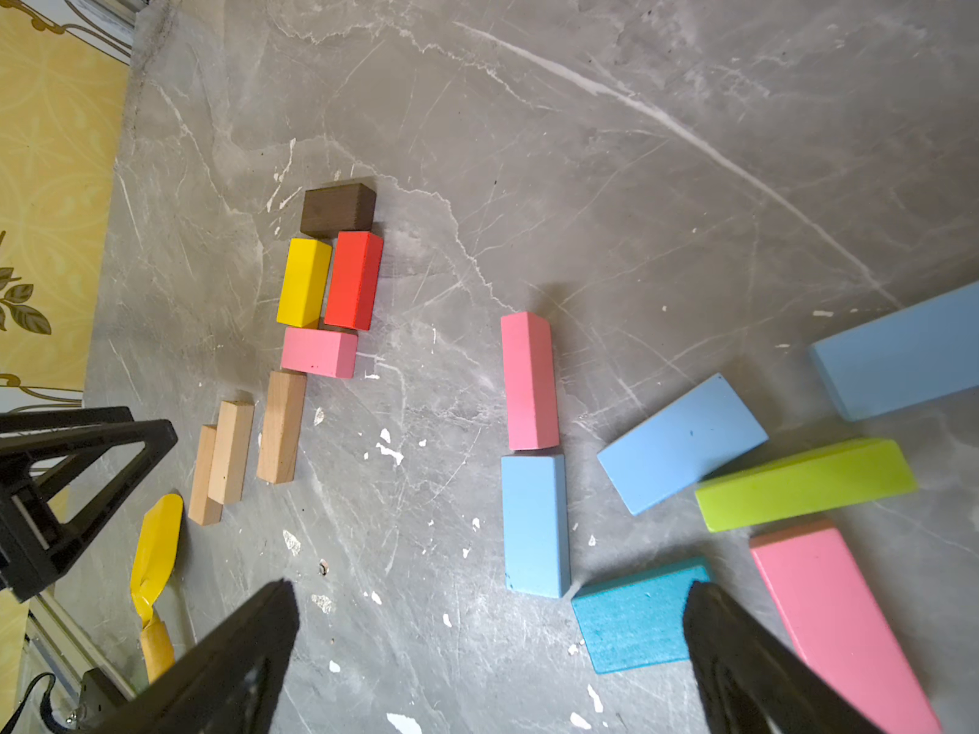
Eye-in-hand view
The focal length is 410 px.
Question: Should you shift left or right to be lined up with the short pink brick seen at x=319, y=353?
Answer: left

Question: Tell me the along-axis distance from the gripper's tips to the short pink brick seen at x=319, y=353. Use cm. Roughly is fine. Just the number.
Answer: 20

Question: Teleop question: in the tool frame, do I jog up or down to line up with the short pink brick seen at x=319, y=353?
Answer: down

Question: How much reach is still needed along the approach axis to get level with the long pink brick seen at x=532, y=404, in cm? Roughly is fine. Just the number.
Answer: 10

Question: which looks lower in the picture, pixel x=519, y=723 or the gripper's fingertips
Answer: Pixel x=519, y=723

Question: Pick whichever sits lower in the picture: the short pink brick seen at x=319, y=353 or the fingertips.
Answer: The fingertips

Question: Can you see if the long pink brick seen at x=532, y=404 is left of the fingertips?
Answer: No

